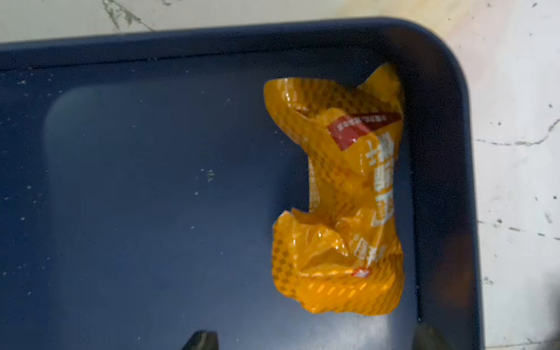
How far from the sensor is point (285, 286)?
0.461ft

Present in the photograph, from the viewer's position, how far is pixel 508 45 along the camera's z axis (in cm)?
14.5

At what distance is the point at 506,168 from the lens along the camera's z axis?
0.503 feet

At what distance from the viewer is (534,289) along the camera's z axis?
162mm

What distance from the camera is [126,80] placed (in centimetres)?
15.0

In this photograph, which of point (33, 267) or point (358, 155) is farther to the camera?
point (33, 267)

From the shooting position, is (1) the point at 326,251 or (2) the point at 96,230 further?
(2) the point at 96,230

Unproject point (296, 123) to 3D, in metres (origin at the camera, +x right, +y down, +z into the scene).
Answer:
(0.006, -0.017, 0.126)

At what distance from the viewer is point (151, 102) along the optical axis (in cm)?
15.1

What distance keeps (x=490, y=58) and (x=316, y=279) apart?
107mm

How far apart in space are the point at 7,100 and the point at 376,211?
0.469ft

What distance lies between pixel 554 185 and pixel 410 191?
63mm

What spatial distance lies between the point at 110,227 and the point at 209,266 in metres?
0.041

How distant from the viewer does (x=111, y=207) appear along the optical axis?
159mm

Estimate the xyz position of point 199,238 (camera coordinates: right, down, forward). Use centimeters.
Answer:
(-3.1, 2.3, 15.9)

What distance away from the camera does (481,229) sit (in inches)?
6.23

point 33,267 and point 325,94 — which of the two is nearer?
point 325,94
